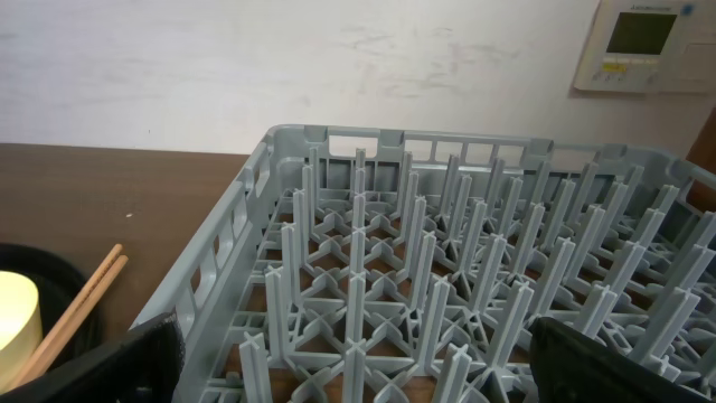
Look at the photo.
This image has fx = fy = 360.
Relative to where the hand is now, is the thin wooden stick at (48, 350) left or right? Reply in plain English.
Compared with the jaws, the thin wooden stick at (48, 350) is off to the left.
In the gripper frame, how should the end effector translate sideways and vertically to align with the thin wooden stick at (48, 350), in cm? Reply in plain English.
The alignment correction needed for the thin wooden stick at (48, 350) in the gripper's frame is 20.4 centimetres left and 11.9 centimetres down.
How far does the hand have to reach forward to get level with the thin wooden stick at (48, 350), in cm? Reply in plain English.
Moving straight along its axis, the tool tip reaches the level of the thin wooden stick at (48, 350) after 10.3 centimetres.
